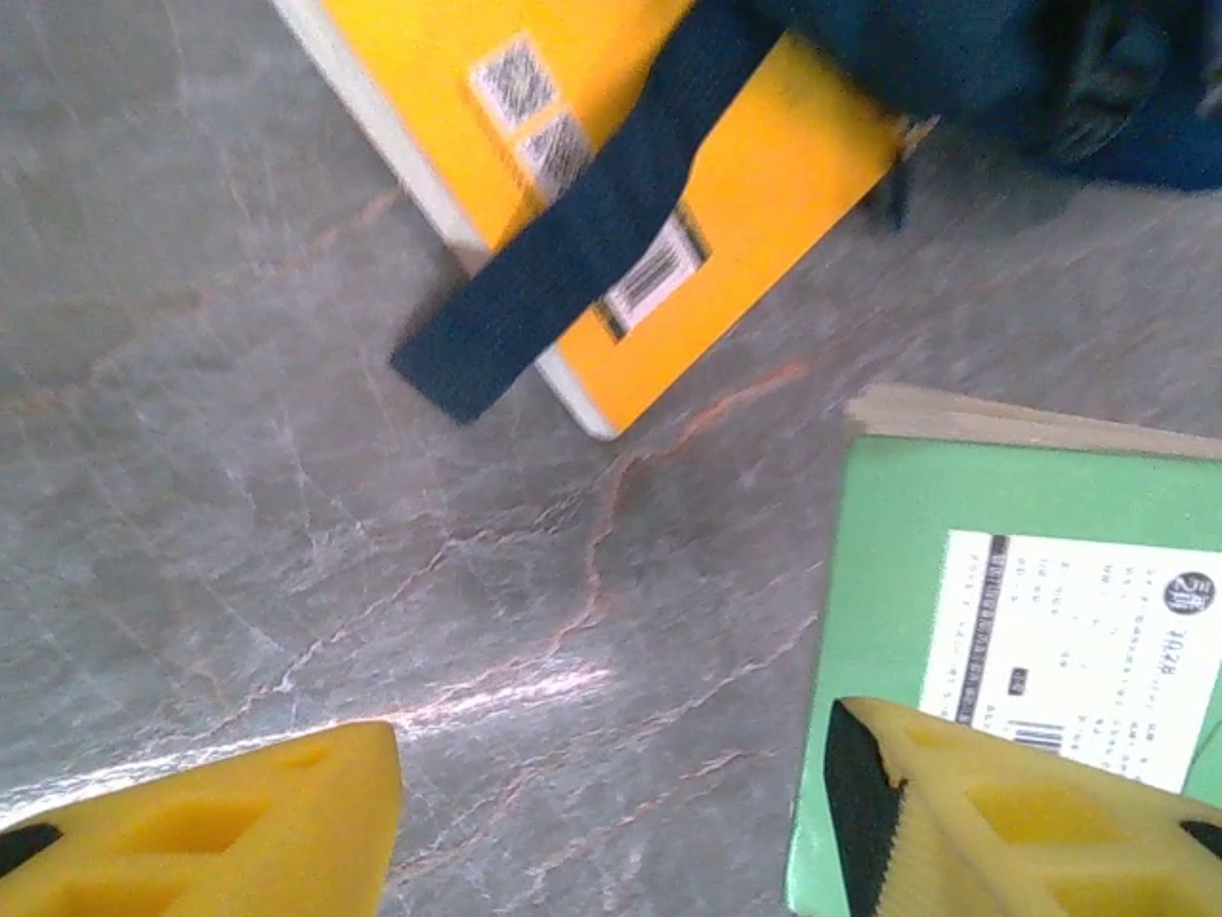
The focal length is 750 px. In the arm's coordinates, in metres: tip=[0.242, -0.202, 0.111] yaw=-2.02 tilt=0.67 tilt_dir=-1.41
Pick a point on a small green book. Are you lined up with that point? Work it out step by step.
Small green book: pixel (1024, 581)
Where the gripper would land if lowered vertically: (384, 578)
Error right in the picture ≈ 0.064 m
Error up in the picture ≈ 0.013 m
Picture right, in the arm's axes = (cos(yaw), sin(yaw)) = (cos(-2.02), sin(-2.02)) = (-0.434, -0.901)
Picture up, in the arm's axes = (-sin(yaw), cos(yaw)) = (0.901, -0.434)
Move = error right · picture right + error up · picture up = 0.064 · (-0.434, -0.901) + 0.013 · (0.901, -0.434) = (-0.016, -0.063) m
New position = tip + move = (0.242, -0.202) + (-0.016, -0.063) = (0.226, -0.265) m
Length of the move = √((-0.016)² + (-0.063)²) = 0.065 m
Lined up (within 0.02 m)? 0.065 ≥ 0.02, so no
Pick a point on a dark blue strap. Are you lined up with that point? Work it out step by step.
Dark blue strap: pixel (587, 239)
Where the gripper would land if lowered vertically: (384, 578)
Error right in the picture ≈ 0.040 m
Error up in the picture ≈ 0.077 m
Picture right, in the arm's axes = (cos(yaw), sin(yaw)) = (cos(-2.02), sin(-2.02)) = (-0.434, -0.901)
Picture up, in the arm's axes = (-sin(yaw), cos(yaw)) = (0.901, -0.434)
Move = error right · picture right + error up · picture up = 0.040 · (-0.434, -0.901) + 0.077 · (0.901, -0.434) = (0.052, -0.069) m
New position = tip + move = (0.242, -0.202) + (0.052, -0.069) = (0.294, -0.271) m
Length of the move = √(0.052² + (-0.069)²) = 0.086 m
Lined up (within 0.02 m)? 0.086 ≥ 0.02, so no
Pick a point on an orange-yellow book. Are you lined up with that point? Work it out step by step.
Orange-yellow book: pixel (485, 100)
Where the gripper would land if lowered vertically: (384, 578)
Error right in the picture ≈ 0.020 m
Error up in the picture ≈ 0.107 m
Picture right, in the arm's axes = (cos(yaw), sin(yaw)) = (cos(-2.02), sin(-2.02)) = (-0.434, -0.901)
Picture up, in the arm's axes = (-sin(yaw), cos(yaw)) = (0.901, -0.434)
Move = error right · picture right + error up · picture up = 0.020 · (-0.434, -0.901) + 0.107 · (0.901, -0.434) = (0.088, -0.064) m
New position = tip + move = (0.242, -0.202) + (0.088, -0.064) = (0.330, -0.266) m
Length of the move = √(0.088² + (-0.064)²) = 0.109 m
Lined up (within 0.02 m)? 0.109 ≥ 0.02, so no
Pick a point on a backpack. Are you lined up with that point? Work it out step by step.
Backpack: pixel (1100, 90)
Where the gripper would land if lowered vertically: (384, 578)
Error right in the picture ≈ 0.175 m
Error up in the picture ≈ 0.121 m
Picture right, in the arm's axes = (cos(yaw), sin(yaw)) = (cos(-2.02), sin(-2.02)) = (-0.434, -0.901)
Picture up, in the arm's axes = (-sin(yaw), cos(yaw)) = (0.901, -0.434)
Move = error right · picture right + error up · picture up = 0.175 · (-0.434, -0.901) + 0.121 · (0.901, -0.434) = (0.033, -0.210) m
New position = tip + move = (0.242, -0.202) + (0.033, -0.210) = (0.275, -0.412) m
Length of the move = √(0.033² + (-0.210)²) = 0.213 m
Lined up (within 0.02 m)? 0.213 ≥ 0.02, so no
